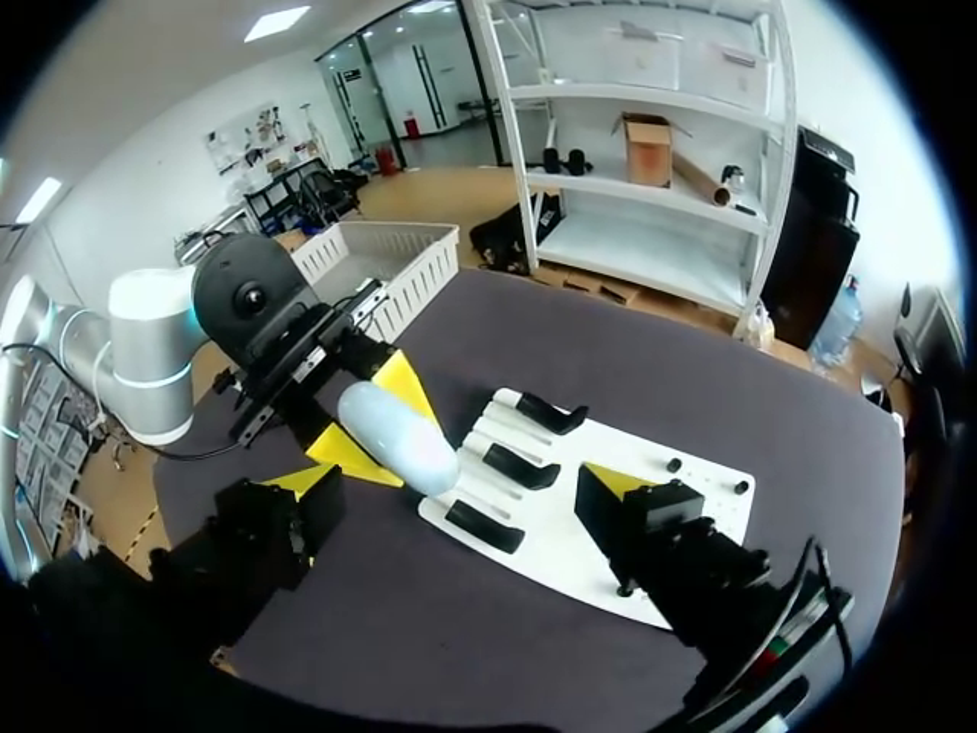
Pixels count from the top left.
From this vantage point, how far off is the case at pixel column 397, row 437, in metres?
0.111 metres.
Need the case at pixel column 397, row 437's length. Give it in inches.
2.3 inches.
